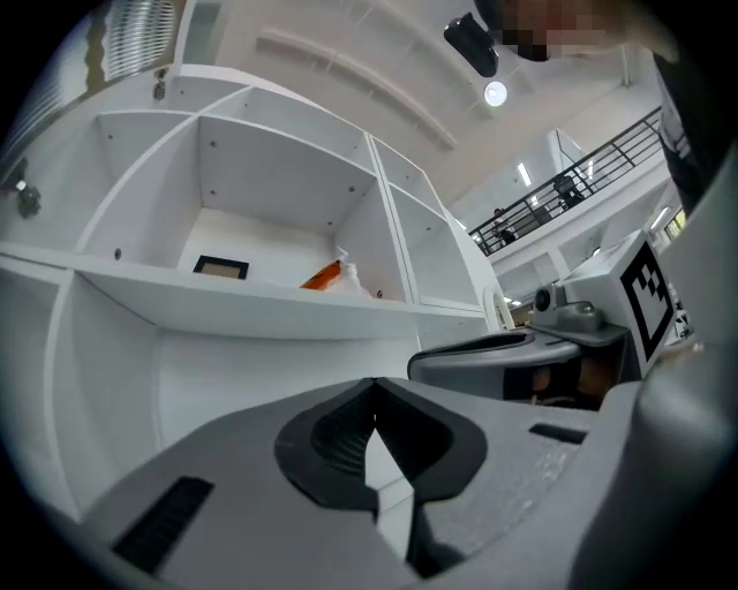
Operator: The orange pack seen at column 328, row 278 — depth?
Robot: 23.3 centimetres
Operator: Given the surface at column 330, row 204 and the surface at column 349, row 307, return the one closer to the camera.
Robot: the surface at column 349, row 307
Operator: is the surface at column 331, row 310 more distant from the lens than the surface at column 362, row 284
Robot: no
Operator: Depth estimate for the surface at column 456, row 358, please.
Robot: 9.1 centimetres
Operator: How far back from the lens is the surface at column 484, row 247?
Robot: 353.7 centimetres
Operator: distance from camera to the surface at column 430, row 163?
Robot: 340.2 centimetres
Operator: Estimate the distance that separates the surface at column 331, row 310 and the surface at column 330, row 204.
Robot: 33.3 centimetres
